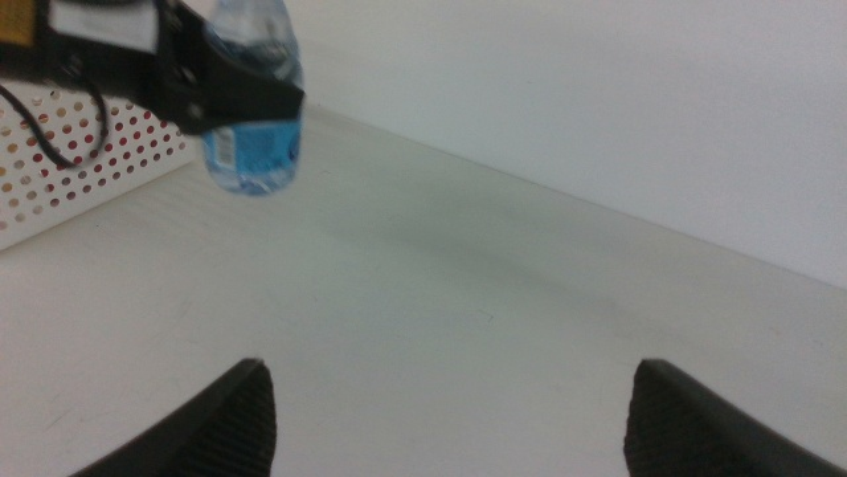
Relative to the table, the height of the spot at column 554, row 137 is 2.2 in.
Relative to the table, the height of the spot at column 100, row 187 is 1.0 in.
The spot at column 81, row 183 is 1.5 in above the table.
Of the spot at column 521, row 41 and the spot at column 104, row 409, the spot at column 521, row 41 is higher.
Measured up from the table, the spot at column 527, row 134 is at 2.0 in.
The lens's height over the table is 14.0 in.
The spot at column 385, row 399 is 0.0 in above the table.
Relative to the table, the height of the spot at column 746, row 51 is 7.2 in.
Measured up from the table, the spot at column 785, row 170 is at 3.6 in.
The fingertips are 10.2 in off the table.
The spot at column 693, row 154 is 3.2 in above the table.
